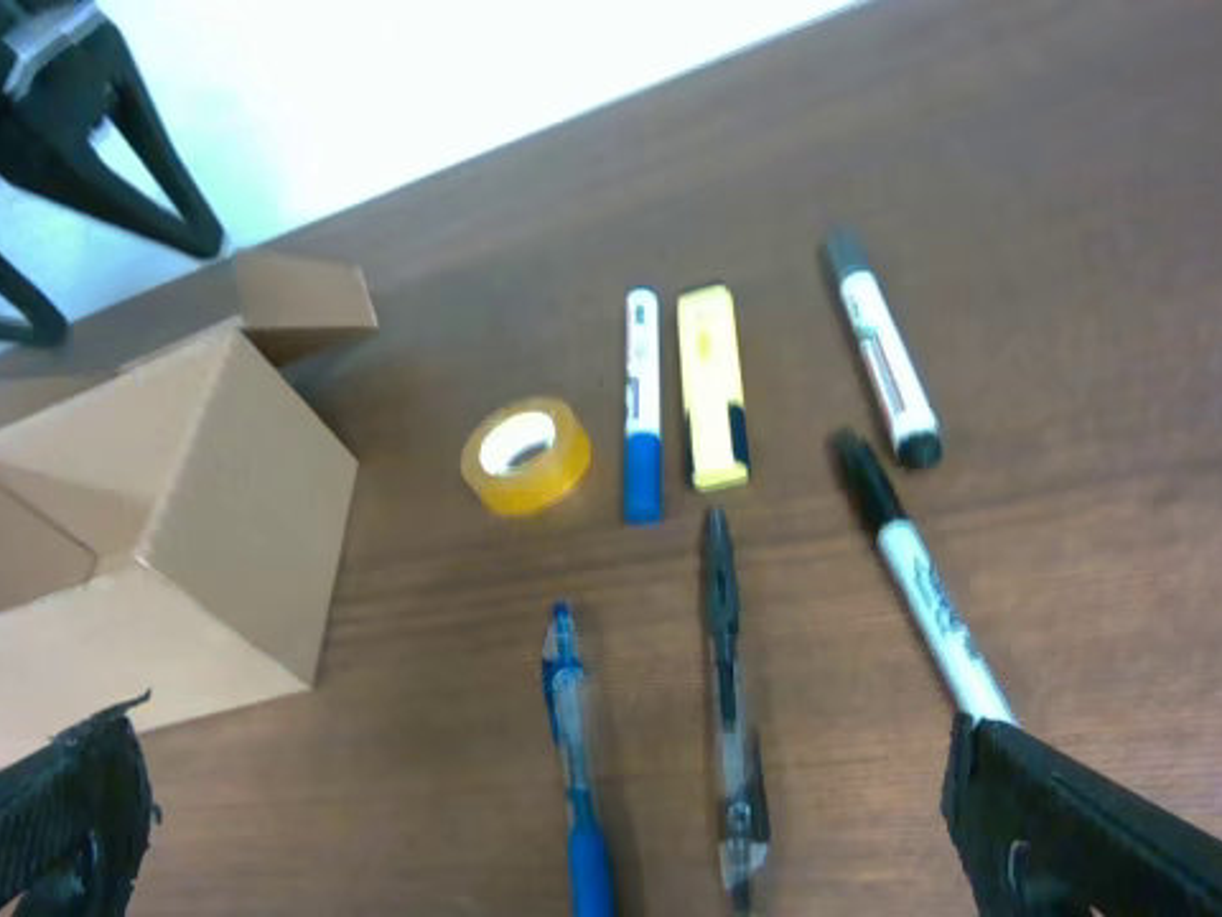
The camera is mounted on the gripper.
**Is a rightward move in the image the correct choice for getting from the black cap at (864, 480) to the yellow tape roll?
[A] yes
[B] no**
[B]

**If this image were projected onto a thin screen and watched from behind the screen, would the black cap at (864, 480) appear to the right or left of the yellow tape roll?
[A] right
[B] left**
[B]

